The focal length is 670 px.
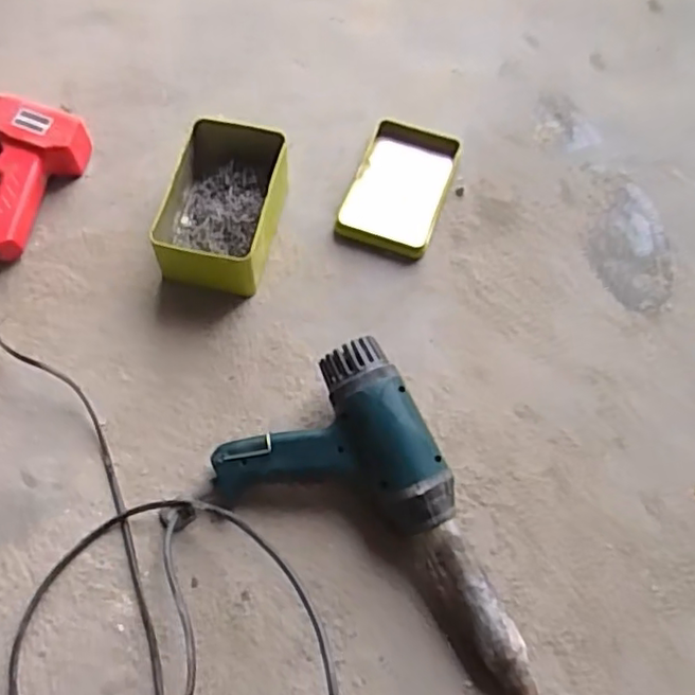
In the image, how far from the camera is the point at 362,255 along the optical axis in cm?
62.8

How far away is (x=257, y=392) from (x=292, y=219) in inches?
6.85

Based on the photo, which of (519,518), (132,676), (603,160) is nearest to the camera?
(132,676)

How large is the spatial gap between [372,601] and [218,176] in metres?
0.40

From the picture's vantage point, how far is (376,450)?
0.49 m

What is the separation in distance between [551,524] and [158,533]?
0.31 meters

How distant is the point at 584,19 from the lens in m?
0.78

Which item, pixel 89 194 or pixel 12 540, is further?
pixel 89 194

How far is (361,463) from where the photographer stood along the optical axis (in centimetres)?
49.7

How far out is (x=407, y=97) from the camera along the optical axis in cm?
71.2

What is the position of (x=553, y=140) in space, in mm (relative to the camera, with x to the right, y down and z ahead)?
(206, -207, 702)

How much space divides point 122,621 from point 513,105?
0.61m

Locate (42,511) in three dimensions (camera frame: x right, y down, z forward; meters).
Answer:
(-0.243, 0.131, 0.514)

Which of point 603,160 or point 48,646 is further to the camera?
point 603,160

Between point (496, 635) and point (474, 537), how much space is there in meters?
0.08

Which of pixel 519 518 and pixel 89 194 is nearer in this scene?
pixel 519 518

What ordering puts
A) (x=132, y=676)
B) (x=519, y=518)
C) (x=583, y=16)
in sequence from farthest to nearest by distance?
(x=583, y=16) → (x=519, y=518) → (x=132, y=676)

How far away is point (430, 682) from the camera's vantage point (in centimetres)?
47.2

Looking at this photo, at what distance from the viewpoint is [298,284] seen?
61.2 cm

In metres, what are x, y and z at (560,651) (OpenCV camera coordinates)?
(0.155, 0.223, 0.491)

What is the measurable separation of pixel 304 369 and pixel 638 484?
0.29m

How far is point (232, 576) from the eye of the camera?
1.633 feet

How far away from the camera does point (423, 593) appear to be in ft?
1.65
